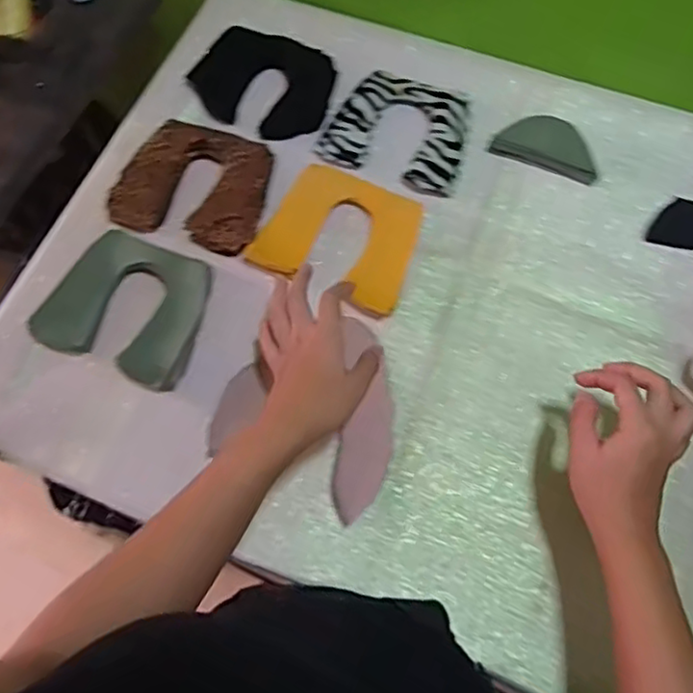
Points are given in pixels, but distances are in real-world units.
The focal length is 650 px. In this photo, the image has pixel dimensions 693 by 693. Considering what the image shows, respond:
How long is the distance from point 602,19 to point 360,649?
0.72m

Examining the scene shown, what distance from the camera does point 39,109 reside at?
0.78m

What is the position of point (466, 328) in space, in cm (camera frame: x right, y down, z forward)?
(11.8, -2.2, 64.3)

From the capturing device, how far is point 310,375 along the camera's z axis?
503 mm

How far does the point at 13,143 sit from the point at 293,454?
0.53 meters

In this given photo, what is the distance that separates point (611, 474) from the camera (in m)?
0.46

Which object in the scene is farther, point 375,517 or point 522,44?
point 522,44

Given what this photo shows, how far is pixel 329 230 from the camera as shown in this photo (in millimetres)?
671

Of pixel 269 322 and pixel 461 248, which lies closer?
pixel 269 322

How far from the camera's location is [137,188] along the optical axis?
0.68m

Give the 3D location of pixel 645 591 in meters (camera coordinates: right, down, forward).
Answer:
(0.187, 0.148, 0.437)

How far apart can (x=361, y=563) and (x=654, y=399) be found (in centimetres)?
27.5

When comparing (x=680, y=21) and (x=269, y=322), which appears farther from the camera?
(x=680, y=21)

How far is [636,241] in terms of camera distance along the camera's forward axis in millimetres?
655

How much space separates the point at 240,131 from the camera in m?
0.73

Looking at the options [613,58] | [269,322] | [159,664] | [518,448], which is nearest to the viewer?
[159,664]

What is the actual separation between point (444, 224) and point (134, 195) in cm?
32.9

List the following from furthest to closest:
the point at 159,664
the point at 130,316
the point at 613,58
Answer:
the point at 613,58, the point at 130,316, the point at 159,664

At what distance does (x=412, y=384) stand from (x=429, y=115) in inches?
11.71

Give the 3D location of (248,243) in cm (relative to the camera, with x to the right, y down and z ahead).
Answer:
(-9.9, -11.0, 66.6)

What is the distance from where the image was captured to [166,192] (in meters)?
0.69

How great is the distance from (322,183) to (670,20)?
1.519ft

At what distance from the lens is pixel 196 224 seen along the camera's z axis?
682 millimetres
